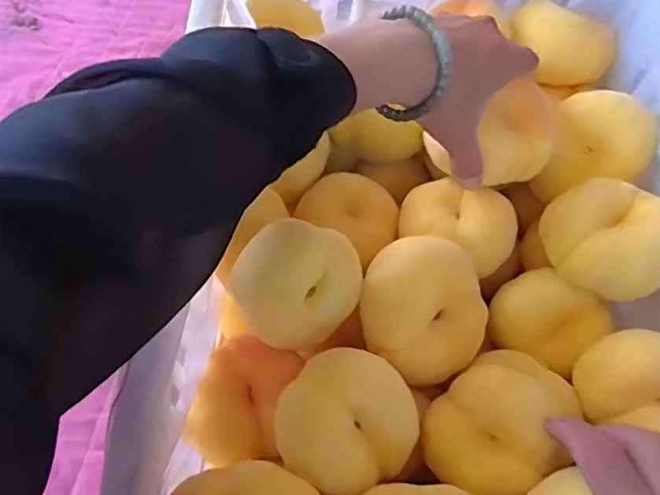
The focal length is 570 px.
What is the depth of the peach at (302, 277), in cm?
32.6
